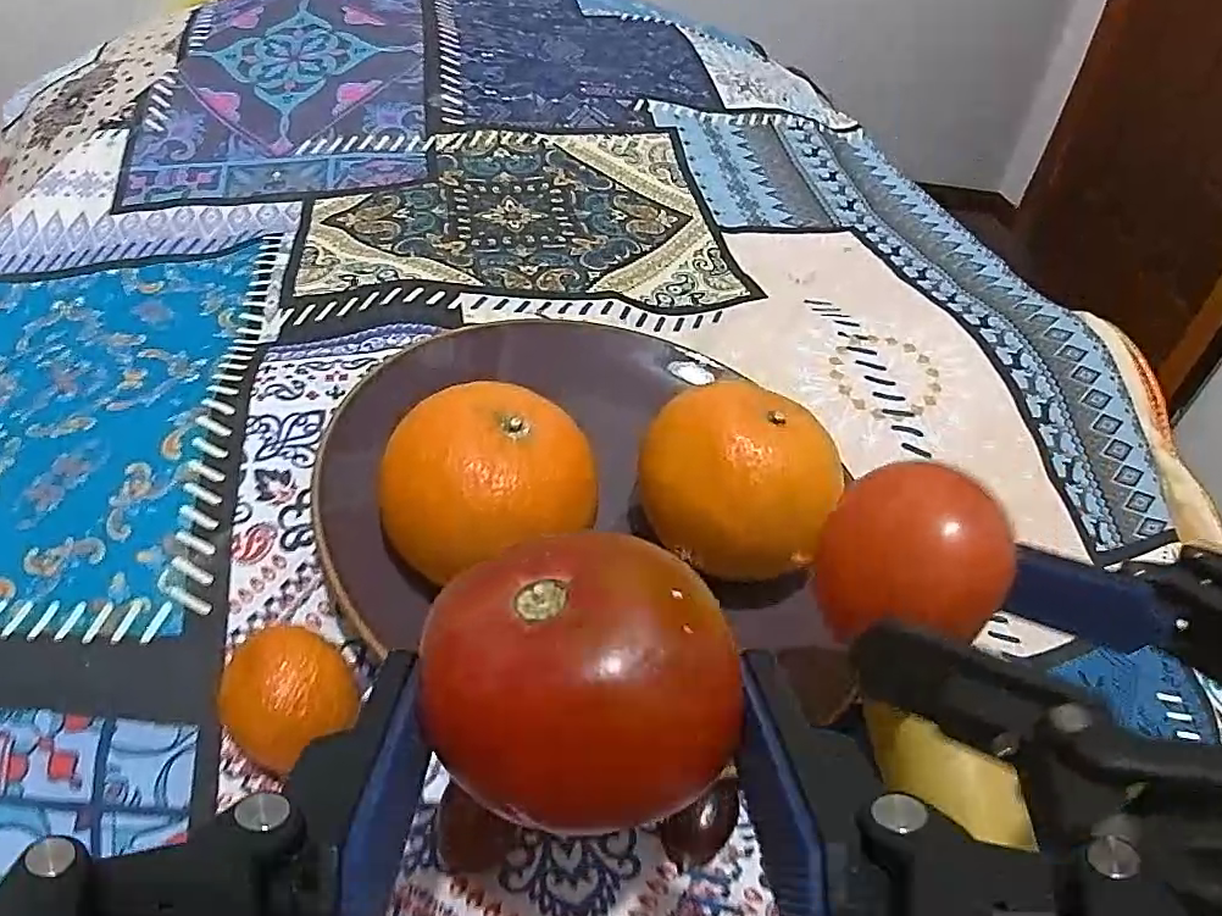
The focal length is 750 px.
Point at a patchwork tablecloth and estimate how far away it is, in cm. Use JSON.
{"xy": [21, 449], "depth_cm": 22.4}
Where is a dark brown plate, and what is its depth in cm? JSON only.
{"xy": [583, 373], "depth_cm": 29.4}
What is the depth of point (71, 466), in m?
0.222
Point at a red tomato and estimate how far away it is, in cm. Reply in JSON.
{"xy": [579, 681], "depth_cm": 9.6}
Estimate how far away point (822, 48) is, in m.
1.475
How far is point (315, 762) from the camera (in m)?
0.085
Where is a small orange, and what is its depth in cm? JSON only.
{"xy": [285, 697], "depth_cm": 16.3}
